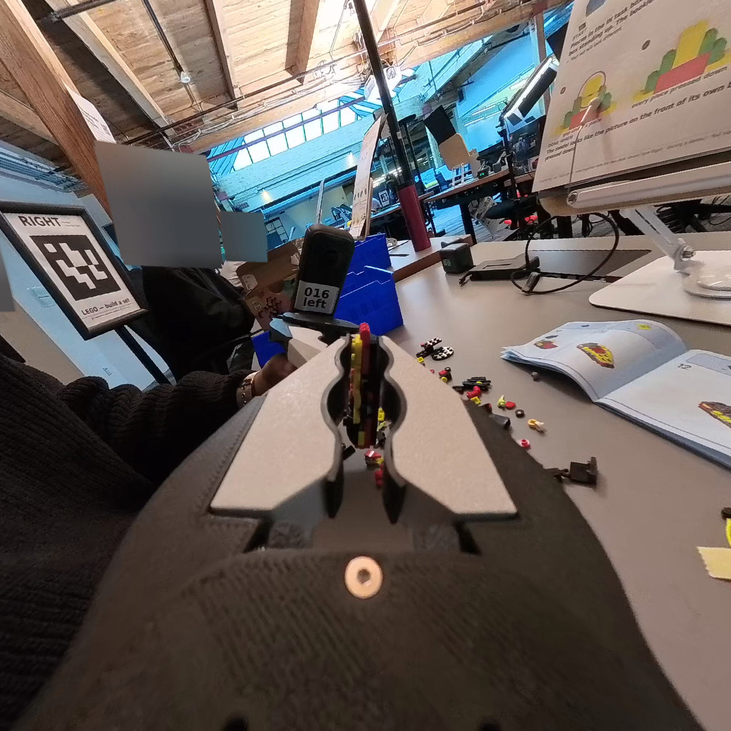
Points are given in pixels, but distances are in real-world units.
How far do you reckon pixel column 366, row 429 is from pixel column 130, row 377?
The actual distance between pixel column 366, row 429 and pixel column 130, row 377 is close to 5.0 meters.

Distance from camera to pixel column 267, row 6 minus distance to pixel column 366, row 429: what is it?
The difference in camera distance, pixel column 267, row 6 minus pixel column 366, row 429, is 3.6 meters.

Checking: how far is pixel column 550, row 44 from my camera right now?
The image puts pixel column 550, row 44 at a depth of 1.5 meters.

Along the viewing direction, how far away is pixel column 407, row 12?
The distance from the camera to pixel column 407, row 12 is 5.0 meters.

